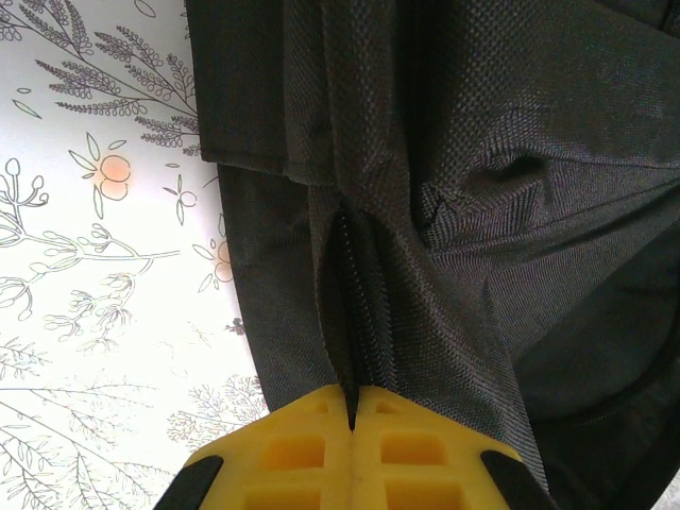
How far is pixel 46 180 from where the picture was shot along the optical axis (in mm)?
153

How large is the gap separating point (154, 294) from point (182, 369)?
3.9 centimetres

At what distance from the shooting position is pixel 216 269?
0.189 metres

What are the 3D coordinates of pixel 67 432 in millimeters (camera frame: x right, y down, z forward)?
(-118, 76, 175)

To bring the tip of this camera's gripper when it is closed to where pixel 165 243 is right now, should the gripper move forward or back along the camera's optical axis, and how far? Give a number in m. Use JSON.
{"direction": "forward", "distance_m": 0.083}

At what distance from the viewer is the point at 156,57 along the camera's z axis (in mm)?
160

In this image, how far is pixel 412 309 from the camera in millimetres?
87

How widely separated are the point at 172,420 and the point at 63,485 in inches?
1.95

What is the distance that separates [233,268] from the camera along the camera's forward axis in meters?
0.187

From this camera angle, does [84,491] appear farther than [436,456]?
Yes

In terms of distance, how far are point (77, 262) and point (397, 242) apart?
14.2cm

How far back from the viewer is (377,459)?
0.063 metres

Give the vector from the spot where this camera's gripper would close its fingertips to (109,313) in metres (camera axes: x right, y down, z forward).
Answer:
(-0.100, -0.010, 0.079)

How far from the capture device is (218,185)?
0.181 m

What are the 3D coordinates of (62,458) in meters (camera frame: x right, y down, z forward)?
(-0.121, 0.087, 0.176)

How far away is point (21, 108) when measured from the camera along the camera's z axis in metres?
0.145

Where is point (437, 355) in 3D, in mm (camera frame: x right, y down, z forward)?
(21, 22, 92)

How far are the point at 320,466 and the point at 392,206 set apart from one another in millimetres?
48

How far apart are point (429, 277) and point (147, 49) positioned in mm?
145

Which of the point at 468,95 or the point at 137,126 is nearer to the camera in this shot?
the point at 468,95

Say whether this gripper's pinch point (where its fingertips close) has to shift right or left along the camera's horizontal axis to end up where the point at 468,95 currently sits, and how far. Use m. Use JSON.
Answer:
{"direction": "right", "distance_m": 0.024}

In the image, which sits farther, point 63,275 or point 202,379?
point 202,379

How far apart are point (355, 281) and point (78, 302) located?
0.446 ft

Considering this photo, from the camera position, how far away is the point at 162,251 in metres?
0.177

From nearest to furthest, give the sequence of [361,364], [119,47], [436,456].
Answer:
[436,456]
[361,364]
[119,47]

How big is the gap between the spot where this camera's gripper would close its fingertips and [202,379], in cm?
12.7

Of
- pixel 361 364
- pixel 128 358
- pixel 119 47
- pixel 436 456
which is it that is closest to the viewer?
pixel 436 456
